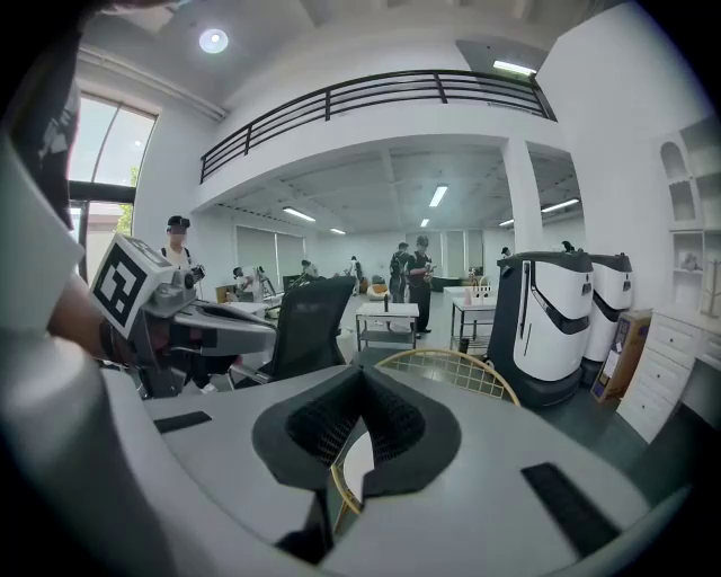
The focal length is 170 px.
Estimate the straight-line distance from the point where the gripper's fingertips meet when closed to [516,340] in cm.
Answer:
147.8

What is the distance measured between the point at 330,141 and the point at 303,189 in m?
1.82

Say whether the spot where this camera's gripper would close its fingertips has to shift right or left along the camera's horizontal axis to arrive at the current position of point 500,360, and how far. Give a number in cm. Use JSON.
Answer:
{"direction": "right", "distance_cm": 114.7}

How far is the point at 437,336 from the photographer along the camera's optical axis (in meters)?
2.68

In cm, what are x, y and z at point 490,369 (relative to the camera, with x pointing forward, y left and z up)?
(40.2, -37.5, -24.9)

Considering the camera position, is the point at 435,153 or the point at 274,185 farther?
the point at 274,185

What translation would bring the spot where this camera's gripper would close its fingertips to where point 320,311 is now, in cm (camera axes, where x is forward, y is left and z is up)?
(53.6, 15.6, -5.2)

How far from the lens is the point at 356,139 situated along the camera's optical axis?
1535mm

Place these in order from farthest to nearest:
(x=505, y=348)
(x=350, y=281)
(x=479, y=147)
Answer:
1. (x=479, y=147)
2. (x=505, y=348)
3. (x=350, y=281)

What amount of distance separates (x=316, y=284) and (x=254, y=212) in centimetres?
500.5

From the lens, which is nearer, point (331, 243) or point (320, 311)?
point (320, 311)

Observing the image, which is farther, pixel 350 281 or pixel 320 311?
pixel 350 281

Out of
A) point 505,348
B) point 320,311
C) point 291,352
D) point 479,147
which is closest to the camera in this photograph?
point 291,352

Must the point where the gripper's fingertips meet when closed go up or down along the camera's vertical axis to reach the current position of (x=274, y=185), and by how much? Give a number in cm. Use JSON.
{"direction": "up", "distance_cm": 183.7}

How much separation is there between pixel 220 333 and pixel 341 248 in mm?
5603

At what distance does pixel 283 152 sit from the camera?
5.816ft

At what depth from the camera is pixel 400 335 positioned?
78.92 inches

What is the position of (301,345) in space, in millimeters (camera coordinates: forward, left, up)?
(601, 231, -230)

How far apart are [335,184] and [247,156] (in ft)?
5.45

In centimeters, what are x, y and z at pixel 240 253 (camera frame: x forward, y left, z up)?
(399.7, 330.1, 84.6)

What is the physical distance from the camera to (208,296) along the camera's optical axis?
124.10 inches

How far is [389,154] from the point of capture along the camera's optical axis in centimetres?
191.1

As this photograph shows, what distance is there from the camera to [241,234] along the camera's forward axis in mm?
3962

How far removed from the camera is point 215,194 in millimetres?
2218

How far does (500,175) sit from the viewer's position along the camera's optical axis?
2.09m

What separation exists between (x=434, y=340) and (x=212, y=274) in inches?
191.30

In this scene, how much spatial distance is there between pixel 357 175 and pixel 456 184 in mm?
2035
